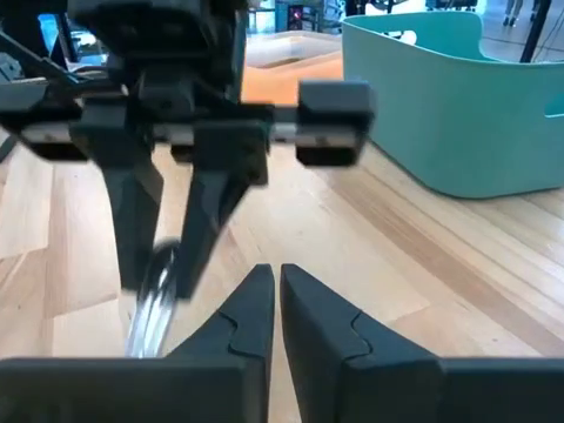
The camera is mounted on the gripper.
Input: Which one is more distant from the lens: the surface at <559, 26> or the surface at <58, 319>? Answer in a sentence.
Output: That would be the surface at <559, 26>.
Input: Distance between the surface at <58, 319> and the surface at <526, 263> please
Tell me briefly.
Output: Just about 31.7 cm.
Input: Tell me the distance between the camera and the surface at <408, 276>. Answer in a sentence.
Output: Its depth is about 26.8 cm.
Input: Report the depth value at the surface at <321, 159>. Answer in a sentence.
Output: It's about 20.6 cm away.
